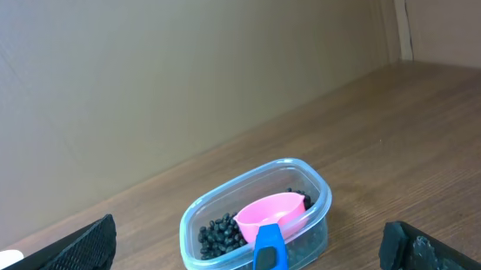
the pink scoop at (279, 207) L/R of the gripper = right
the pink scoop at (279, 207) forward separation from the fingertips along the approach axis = 16.5 cm
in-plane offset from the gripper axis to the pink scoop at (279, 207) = 2.7 cm to the right, then 12.6 cm down
